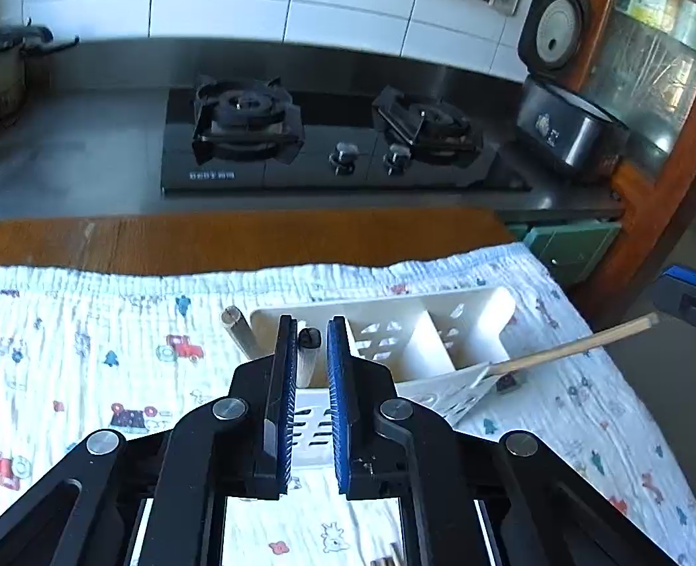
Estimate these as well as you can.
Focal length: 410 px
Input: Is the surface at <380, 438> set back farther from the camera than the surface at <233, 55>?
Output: No.
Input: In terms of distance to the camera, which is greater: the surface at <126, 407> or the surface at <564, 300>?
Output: The surface at <564, 300>.
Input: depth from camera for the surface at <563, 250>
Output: 0.882m.
